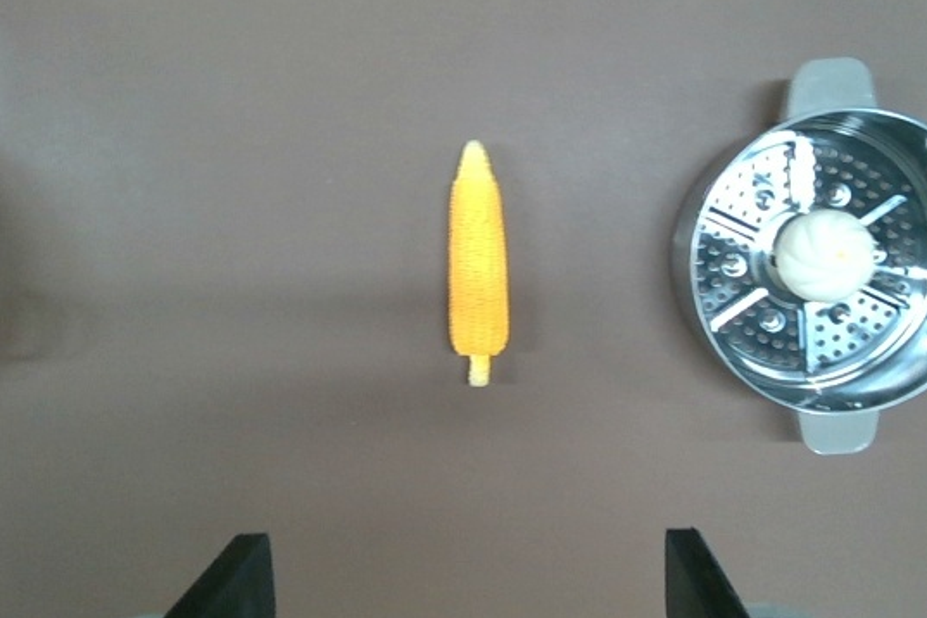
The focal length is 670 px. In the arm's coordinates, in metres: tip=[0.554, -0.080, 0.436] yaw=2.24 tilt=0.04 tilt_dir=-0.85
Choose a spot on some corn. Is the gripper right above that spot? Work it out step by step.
Corn: pixel (479, 244)
Going straight down, the gripper lands at: (520, 306)
Offset right in the picture: about -0.032 m
Offset up in the picture: about 0.058 m
Picture right, in the arm's axes = (cos(yaw), sin(yaw)) = (cos(2.24), sin(2.24)) = (-0.620, 0.784)
Picture up, in the arm's axes = (-sin(yaw), cos(yaw)) = (-0.784, -0.620)
Move = offset right * picture right + offset up * picture up = -0.032 * (-0.620, 0.784) + 0.058 * (-0.784, -0.620) = (-0.026, -0.061) m
Goal = tip + move = (0.554, -0.080) + (-0.026, -0.061) = (0.528, -0.141) m
Length of the move = sqrt((-0.026)^2 + (-0.061)^2) = 0.066 m
Lined up (within 0.02 m)? 0.066 >= 0.02, so no
